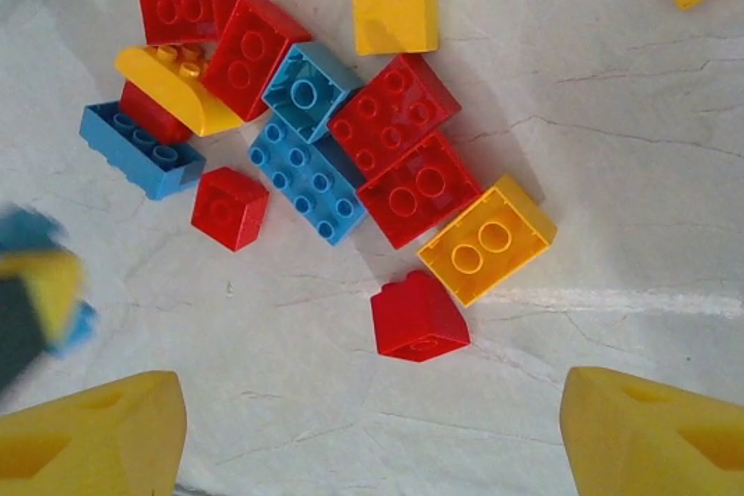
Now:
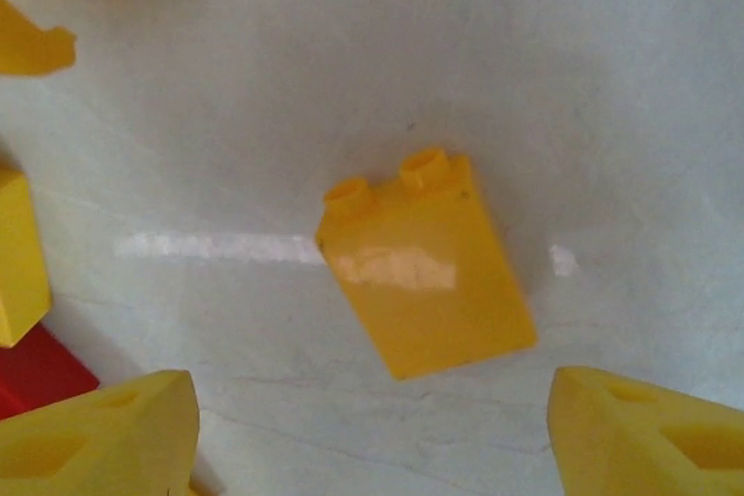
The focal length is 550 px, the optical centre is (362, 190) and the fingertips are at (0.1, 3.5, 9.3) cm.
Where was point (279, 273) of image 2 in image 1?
out of view
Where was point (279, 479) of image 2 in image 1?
[586, 179]
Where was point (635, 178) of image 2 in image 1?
out of view
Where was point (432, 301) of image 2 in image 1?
out of view
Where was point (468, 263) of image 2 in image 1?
out of view
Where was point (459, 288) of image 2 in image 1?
out of view
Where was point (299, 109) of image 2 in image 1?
out of view
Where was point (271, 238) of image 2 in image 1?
out of view
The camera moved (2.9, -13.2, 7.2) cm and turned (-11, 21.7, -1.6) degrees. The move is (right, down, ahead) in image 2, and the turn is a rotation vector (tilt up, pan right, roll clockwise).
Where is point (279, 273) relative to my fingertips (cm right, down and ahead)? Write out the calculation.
In image 1: out of view, so can't triangulate
Depth ≈ 12.7 cm
Right of the camera = (x − centre x) × depth / focal length = (279 − 362) × 12.7 / 550 = -1.9 cm
Down from the camera = (y − centre y) × depth / focal length = (273 − 190) × 12.7 / 550 = 1.9 cm
Offset = (right, down, depth) − fingertips = (-1.9, 1.9, 12.7) − (0.1, 3.5, 9.3) = (-2.0, -1.6, 3.4) cm
Would closing now pinch that exact spot? no
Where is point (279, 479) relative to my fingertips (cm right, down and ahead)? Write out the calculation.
In image 1: (586, 179)
Lens distortion: small
Corrected for the turn = (586, 179) rotated by (11, -21.7, 1.6) degrees = (370, 78)
Disparity in y = 78 − 479 = -401 px
Pixels from centre = 78 − 190 = -112 px
Depth = (focal length × move down − pixels from centre × move ahead) / disparity = (550 × (-13.2) − (-112) × 7.2) / (-401) = (-7260 − (-806.4)) / (-401) = -6453.6 / (-401) = 16.1 cm
Right of the camera = (x − centre x) × depth / focal length = (279 − 362) × 16.1 / 550 = -2.4 cm
Down from the camera = (y − centre y) × depth / focal length = (479 − 190) × 16.1 / 550 = 8.5 cm
Offset = (right, down, depth) − fingertips = (-2.4, 8.5, 16.1) − (0.1, 3.5, 9.3) = (-2.5, 5.0, 6.8) cm
Would closing now pinch that exact spot? no
